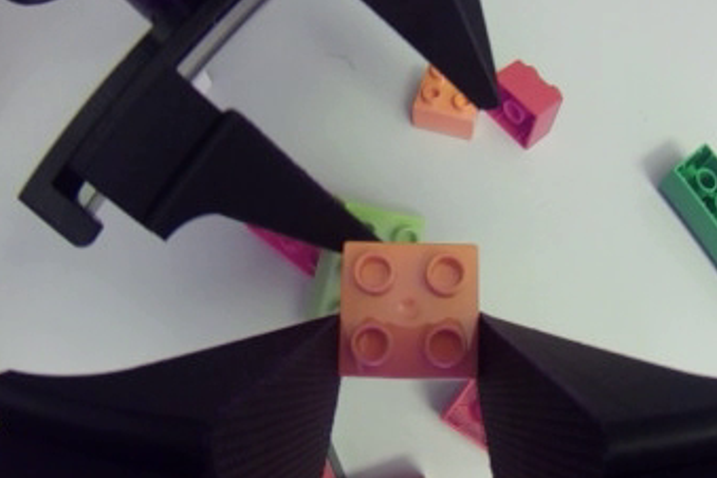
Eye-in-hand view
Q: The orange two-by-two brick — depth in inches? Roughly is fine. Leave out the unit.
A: 4
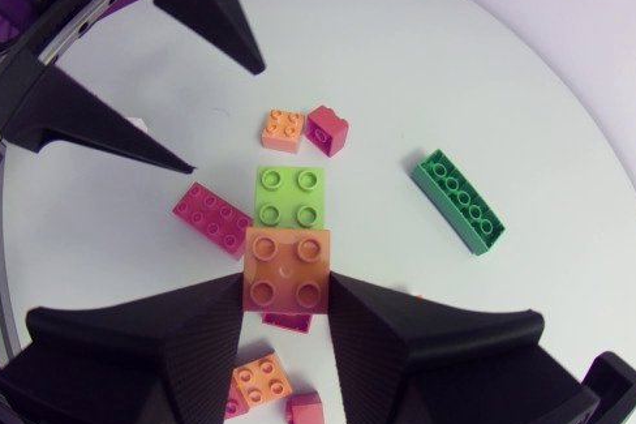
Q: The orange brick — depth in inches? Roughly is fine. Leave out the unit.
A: 4
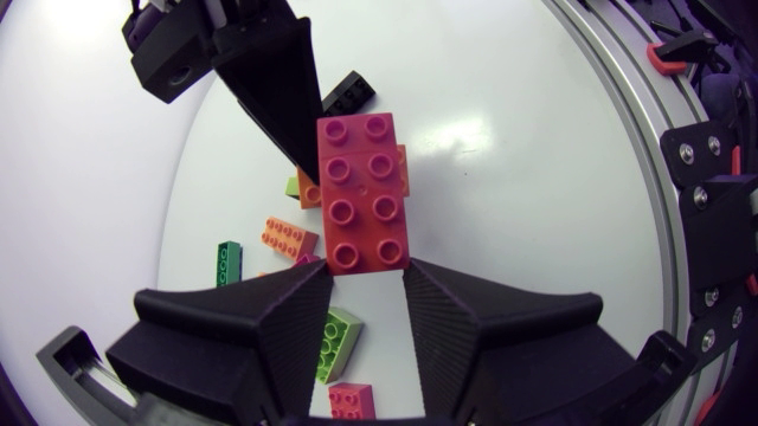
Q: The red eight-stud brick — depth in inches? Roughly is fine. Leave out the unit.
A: 4
